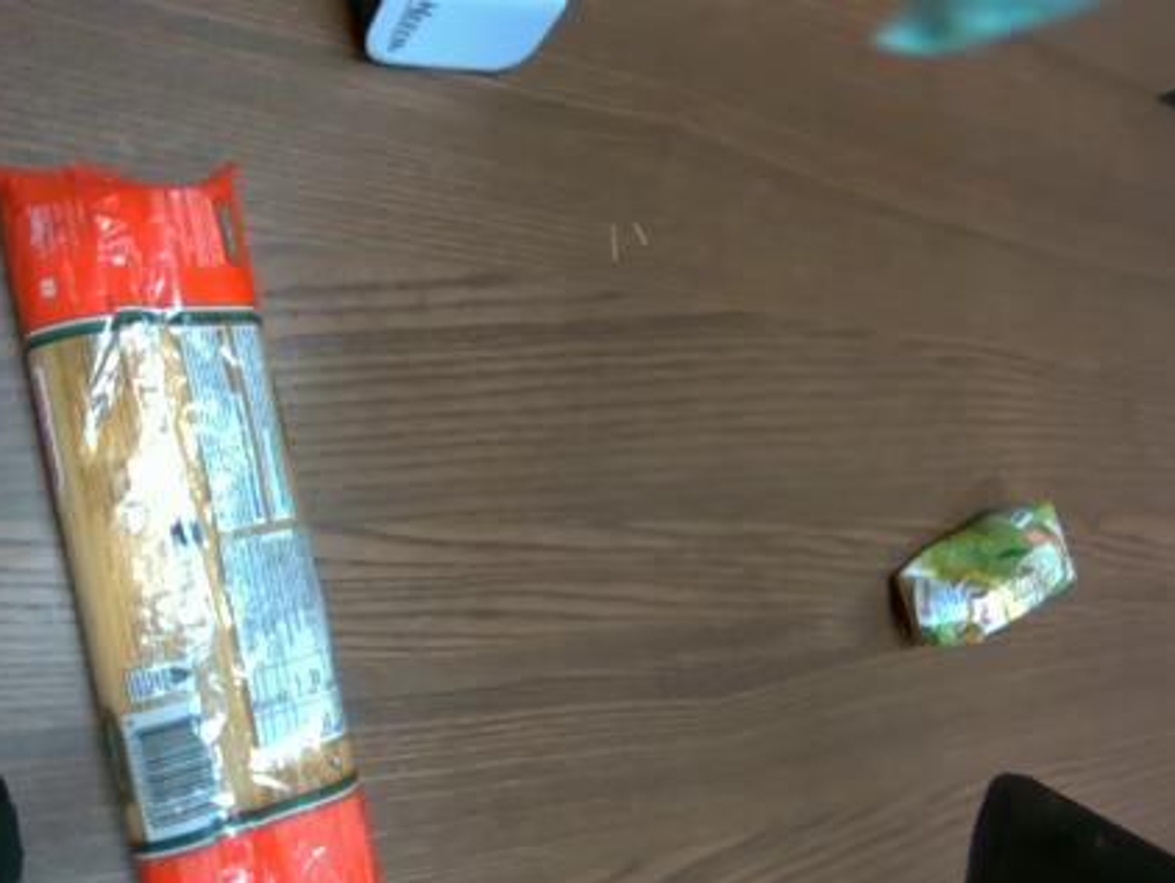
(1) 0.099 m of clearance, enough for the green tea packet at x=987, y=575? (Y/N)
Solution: Y
